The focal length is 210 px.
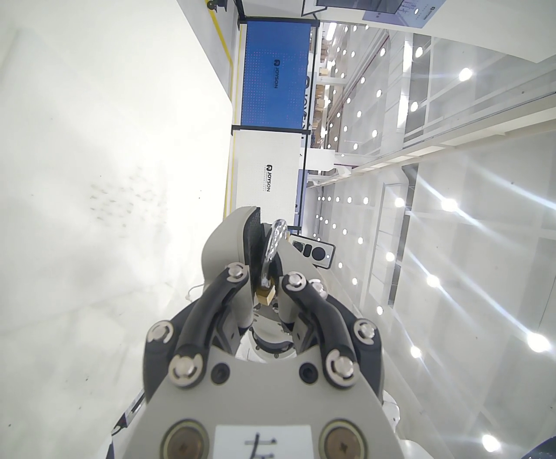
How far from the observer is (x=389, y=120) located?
4.416 metres

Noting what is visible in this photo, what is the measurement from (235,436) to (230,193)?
3.071 metres

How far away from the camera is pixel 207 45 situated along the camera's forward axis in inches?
71.64

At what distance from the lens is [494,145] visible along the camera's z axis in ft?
9.485

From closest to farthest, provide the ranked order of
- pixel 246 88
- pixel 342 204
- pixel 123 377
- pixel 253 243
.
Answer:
pixel 253 243
pixel 123 377
pixel 246 88
pixel 342 204

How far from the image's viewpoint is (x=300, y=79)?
103.50 inches

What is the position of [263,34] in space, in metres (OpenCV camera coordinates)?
(-0.085, -2.510, 2.547)

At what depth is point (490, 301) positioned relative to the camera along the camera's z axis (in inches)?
114.80

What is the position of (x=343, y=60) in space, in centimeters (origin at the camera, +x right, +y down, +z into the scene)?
(198.9, -459.3, 543.6)

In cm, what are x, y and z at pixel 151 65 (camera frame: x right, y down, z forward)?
(-14.7, -20.2, 24.3)

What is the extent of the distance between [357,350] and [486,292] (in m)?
4.496

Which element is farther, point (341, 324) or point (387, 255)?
point (387, 255)

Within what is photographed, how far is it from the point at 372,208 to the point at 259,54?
4277mm

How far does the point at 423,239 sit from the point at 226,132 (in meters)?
4.668

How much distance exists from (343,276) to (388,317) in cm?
188.7

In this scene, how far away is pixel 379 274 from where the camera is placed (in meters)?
5.054

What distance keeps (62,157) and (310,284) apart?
0.213m

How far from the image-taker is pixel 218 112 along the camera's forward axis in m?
0.506

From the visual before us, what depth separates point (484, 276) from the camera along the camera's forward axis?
3006 millimetres

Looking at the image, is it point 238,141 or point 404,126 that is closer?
point 238,141

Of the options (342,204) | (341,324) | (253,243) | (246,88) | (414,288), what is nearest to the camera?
(341,324)

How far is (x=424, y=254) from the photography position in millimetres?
3975
